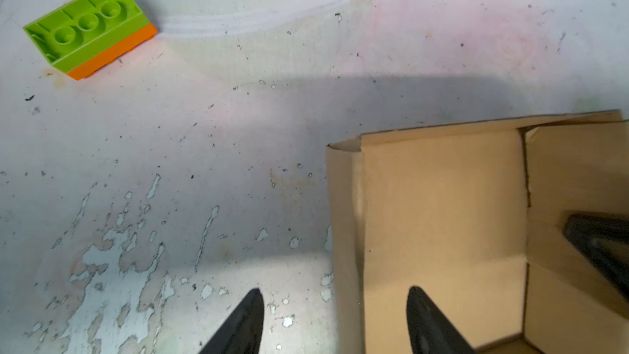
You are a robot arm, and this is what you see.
Question: In photo terms, if a rope tied to the orange underside is pulled leftwards, does the orange underside move toward the centre or away from the centre?
Answer: away from the centre

Question: Suppose a robot must pull the box at <453, 201>, not push it, so it lines up with the image centre. Which side of the box at <453, 201> should the gripper hold, left or right?
Answer: left

